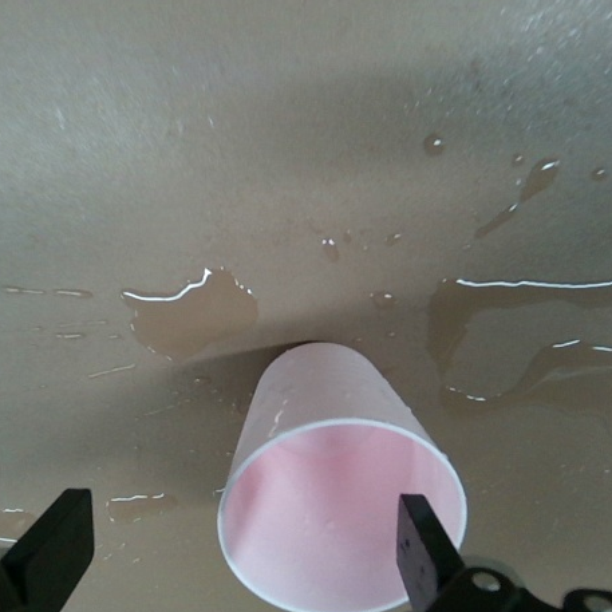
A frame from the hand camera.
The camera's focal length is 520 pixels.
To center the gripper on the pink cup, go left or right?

Right.

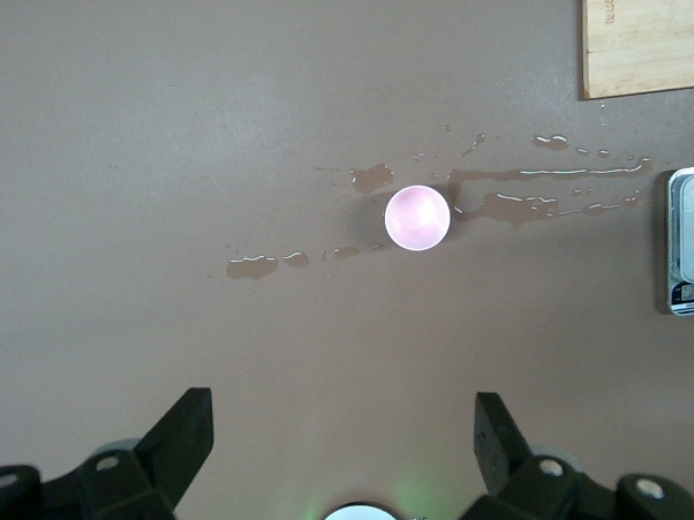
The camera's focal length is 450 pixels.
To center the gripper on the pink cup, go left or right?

Right.

